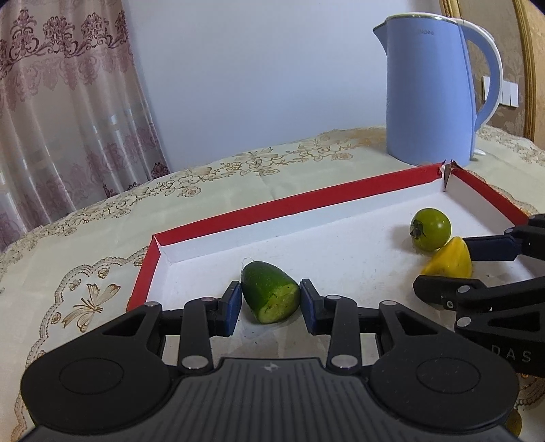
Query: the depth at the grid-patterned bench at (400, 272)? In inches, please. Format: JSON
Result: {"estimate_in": null}
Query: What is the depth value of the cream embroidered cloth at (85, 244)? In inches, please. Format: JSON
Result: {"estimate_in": 12.0}
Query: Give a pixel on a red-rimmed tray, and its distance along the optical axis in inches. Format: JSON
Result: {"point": [290, 200], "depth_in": 9.0}
